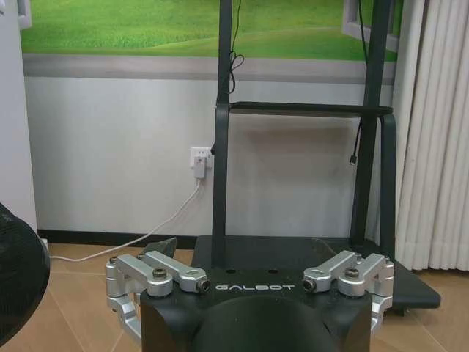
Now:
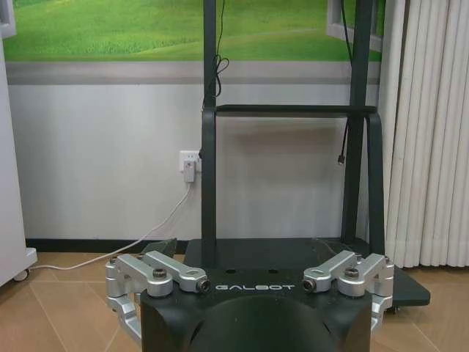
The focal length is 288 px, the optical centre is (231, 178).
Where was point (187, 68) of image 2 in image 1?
[200, 64]
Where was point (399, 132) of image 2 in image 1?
[412, 134]
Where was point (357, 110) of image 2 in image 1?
[370, 110]
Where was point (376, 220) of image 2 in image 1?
[387, 221]
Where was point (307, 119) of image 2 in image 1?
[319, 119]
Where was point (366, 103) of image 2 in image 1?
[380, 104]
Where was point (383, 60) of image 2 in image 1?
[399, 61]
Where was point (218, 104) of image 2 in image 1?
[231, 101]
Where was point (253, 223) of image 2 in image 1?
[261, 220]
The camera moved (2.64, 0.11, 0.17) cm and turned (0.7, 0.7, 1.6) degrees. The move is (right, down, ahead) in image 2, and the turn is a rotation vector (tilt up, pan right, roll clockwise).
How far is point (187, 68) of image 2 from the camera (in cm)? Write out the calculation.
In image 1: (200, 64)
Lens distortion: small
With the camera's turn undone = (200, 64) rotated by (-0.7, -0.7, -1.6) degrees = (193, 69)
Disparity in x = 193 − 187 = 6 px, too small to triangulate
Depth by eye ≈ 109.7 cm
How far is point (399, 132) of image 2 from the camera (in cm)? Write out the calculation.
In image 1: (412, 134)
Lens distortion: small
With the camera's turn undone = (412, 134) rotated by (-0.7, -0.7, -1.6) degrees = (406, 133)
Disparity in x = 406 − 399 = 7 px, too small to triangulate
Depth by eye ≈ 98.6 cm
